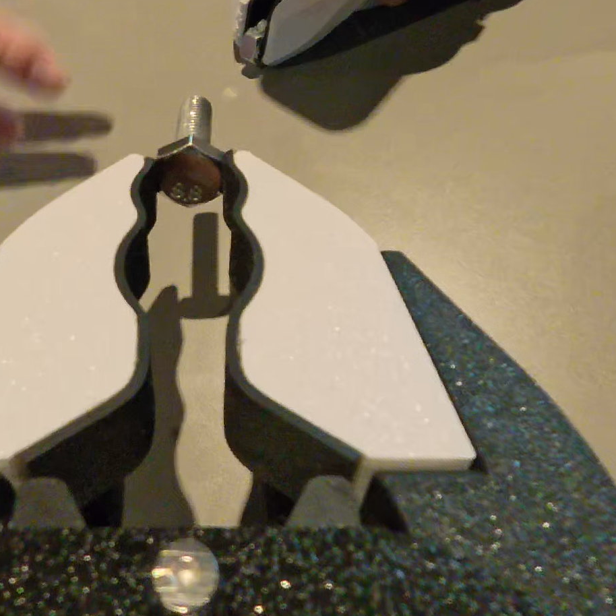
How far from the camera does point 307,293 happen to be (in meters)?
0.091

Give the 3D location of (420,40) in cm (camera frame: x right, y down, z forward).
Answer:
(4.4, -10.7, 21.4)

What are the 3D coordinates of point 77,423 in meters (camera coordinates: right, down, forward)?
(-0.029, 0.014, 0.066)

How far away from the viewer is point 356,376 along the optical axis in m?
0.080

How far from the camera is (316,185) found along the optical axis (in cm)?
19.3

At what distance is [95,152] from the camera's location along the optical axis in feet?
0.656

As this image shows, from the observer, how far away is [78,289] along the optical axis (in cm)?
8.3

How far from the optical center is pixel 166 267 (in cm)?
18.3

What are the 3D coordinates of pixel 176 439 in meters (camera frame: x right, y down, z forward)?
(-0.040, 0.037, 0.165)

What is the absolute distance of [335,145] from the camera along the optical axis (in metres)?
0.198

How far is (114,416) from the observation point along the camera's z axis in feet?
0.225

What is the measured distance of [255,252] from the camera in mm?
96

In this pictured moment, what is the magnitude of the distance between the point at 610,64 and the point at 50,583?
0.764 ft

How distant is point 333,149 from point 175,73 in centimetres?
7.8
